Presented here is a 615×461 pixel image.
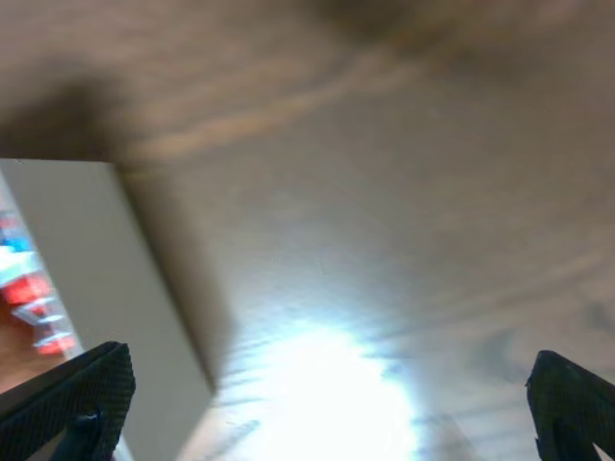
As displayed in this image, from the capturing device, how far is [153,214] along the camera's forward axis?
11.59 inches

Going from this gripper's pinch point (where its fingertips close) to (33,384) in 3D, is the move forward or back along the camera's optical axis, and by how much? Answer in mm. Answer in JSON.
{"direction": "back", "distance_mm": 19}

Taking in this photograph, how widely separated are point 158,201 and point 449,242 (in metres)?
0.200

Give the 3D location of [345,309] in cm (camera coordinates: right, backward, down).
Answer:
(2.6, -28.7, 5.4)

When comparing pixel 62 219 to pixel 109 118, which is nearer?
pixel 62 219

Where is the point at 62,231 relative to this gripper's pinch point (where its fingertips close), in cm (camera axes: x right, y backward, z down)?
(-13.3, -12.9, -3.4)

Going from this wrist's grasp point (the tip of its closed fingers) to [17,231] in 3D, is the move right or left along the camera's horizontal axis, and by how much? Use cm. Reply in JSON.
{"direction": "left", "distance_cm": 14.0}

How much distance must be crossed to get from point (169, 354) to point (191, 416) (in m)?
0.042

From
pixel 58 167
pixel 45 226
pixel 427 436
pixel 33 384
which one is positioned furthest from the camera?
pixel 427 436

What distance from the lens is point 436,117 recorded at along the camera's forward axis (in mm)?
263

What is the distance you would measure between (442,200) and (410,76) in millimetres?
82

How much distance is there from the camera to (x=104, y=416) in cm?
8.7

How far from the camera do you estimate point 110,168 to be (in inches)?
11.45

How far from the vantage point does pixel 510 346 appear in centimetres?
27.6

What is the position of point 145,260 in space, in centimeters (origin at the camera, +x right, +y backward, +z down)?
(-11.0, -28.8, 2.1)

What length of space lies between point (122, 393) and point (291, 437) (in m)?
0.239

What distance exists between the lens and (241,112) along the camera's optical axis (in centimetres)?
27.8

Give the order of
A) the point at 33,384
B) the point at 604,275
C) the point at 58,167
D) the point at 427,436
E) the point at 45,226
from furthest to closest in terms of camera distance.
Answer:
the point at 427,436 → the point at 604,275 → the point at 58,167 → the point at 45,226 → the point at 33,384

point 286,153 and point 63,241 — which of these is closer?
point 63,241

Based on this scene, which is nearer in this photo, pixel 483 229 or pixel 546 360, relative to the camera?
pixel 546 360

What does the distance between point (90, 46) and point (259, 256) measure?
182 mm

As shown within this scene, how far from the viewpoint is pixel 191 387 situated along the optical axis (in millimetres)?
281

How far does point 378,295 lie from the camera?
0.927 ft

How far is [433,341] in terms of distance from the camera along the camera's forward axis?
0.925ft

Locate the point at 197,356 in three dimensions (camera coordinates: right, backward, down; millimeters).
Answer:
(-79, -304, 91)

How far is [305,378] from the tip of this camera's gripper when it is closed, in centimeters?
21.4

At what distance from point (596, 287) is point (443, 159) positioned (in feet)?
0.432
